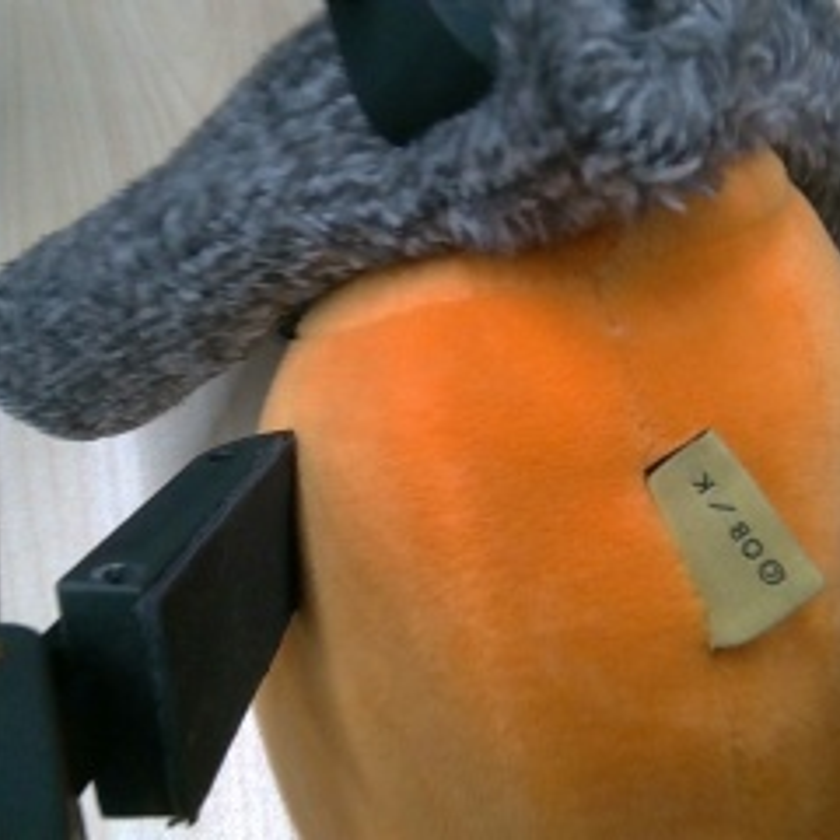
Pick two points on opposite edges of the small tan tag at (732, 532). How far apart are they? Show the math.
Actual span ≈ 1.3 cm
Endpoints: (686, 565), (772, 505)
Span in pixels = sqrt((772 - 686)^2 + (565 - 505)^2) = 105 px
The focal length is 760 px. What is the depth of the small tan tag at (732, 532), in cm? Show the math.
Distance from the camera = focal length * actual span / span in pixels = 760 * 1.3 / 105 = 9.4 cm
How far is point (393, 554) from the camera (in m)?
0.091
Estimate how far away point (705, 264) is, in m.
0.094
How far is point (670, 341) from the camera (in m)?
0.096
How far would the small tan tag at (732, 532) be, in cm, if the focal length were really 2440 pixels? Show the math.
Distance from the camera = focal length * actual span / span in pixels = 2440 * 1.3 / 105 = 30.2 cm
